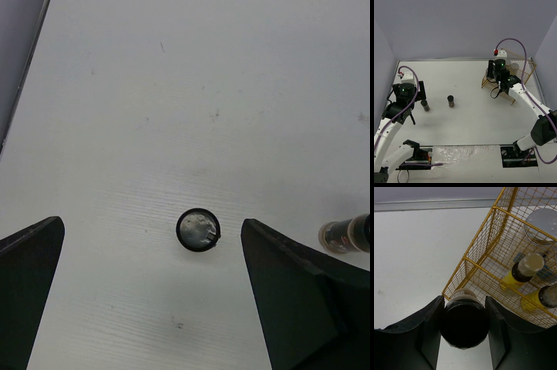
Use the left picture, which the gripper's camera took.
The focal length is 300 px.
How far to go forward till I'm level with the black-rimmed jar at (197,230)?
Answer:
6.4 cm
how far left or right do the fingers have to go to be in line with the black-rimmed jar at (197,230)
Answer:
right: 3.6 cm
